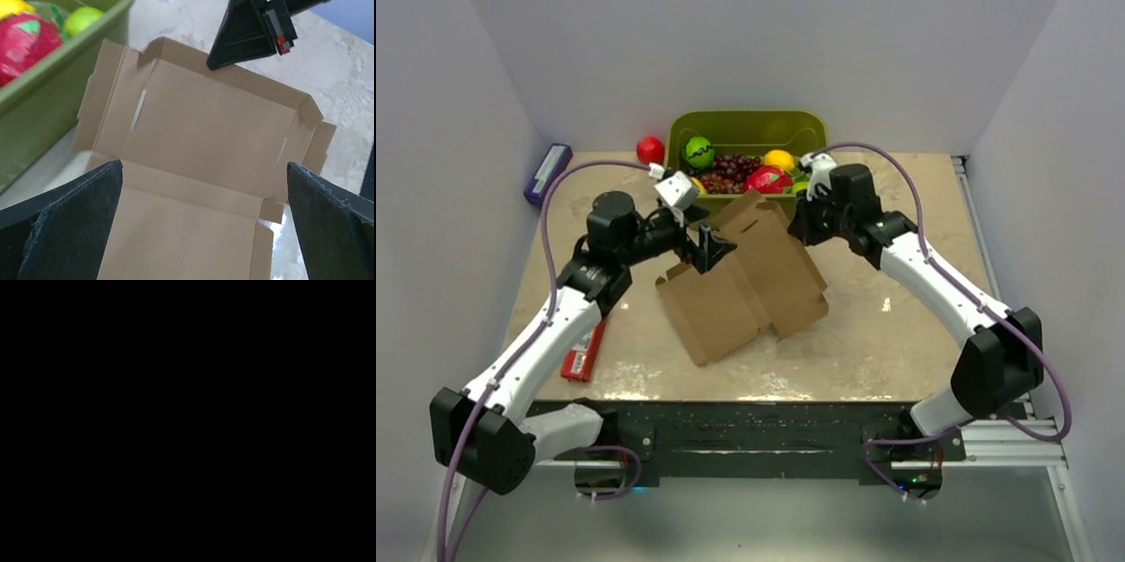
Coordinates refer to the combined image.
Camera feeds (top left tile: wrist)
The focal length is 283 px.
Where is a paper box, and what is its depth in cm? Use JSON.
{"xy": [199, 133], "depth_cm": 35.0}
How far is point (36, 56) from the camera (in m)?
0.342
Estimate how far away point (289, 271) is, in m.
0.370
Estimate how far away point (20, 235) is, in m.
0.071
